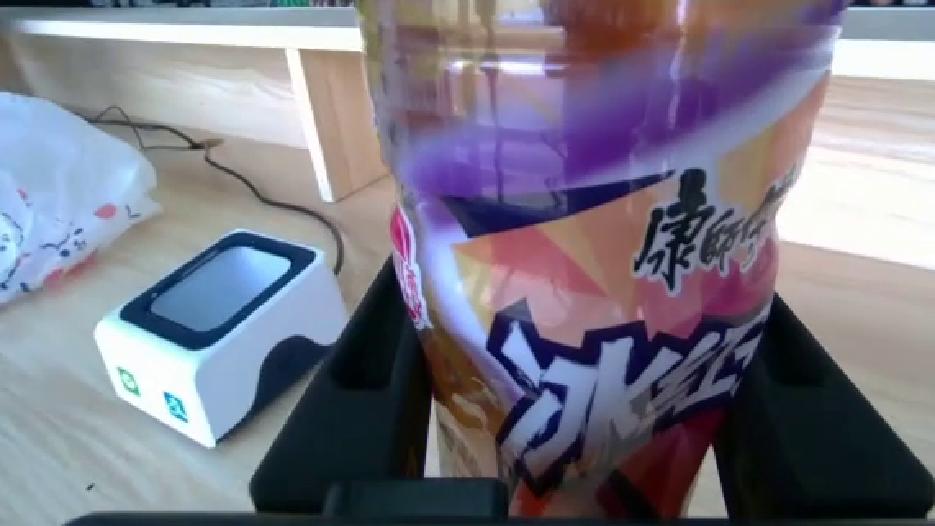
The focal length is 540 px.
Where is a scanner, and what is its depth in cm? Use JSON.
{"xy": [221, 335], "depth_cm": 28.7}
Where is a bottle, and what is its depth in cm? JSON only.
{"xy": [606, 231], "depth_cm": 6.4}
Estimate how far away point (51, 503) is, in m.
0.295
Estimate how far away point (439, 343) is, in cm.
8.2
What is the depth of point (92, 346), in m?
0.416
